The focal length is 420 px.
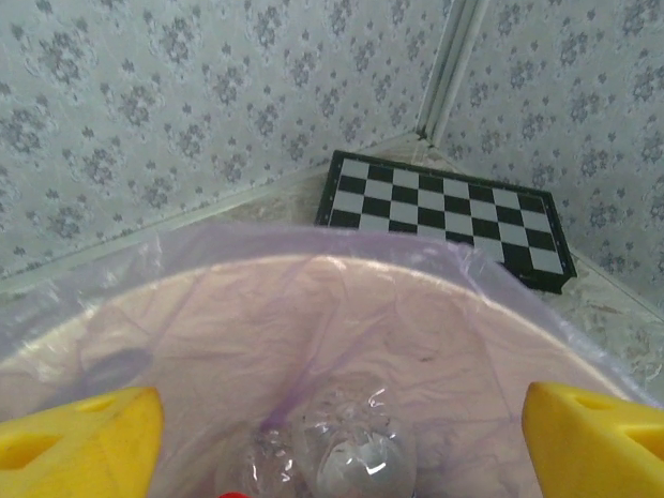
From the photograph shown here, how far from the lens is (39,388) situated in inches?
5.33

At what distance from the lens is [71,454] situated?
64 millimetres

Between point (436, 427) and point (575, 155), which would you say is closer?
point (436, 427)

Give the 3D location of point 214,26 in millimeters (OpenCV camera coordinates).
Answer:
(-134, -255, 478)

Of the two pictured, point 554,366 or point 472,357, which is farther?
point 472,357

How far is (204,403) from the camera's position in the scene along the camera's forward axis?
224 mm

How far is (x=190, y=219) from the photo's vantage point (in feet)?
1.987

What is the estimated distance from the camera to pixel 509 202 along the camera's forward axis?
640 mm

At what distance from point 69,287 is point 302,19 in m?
0.505

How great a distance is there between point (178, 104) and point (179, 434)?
0.410 metres

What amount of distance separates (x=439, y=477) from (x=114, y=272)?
8.60 inches

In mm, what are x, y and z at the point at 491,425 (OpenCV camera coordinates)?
(77, 86, 202)

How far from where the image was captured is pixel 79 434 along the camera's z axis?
0.069 metres

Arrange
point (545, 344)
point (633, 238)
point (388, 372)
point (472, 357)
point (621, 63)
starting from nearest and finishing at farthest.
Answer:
point (545, 344) < point (472, 357) < point (388, 372) < point (621, 63) < point (633, 238)

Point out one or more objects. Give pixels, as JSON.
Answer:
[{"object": "crinkled clear bottle", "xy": [345, 454]}]

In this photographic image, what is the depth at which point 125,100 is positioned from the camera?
0.469 m

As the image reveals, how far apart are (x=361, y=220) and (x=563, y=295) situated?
0.304 m

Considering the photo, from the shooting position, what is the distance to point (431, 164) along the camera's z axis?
30.79 inches
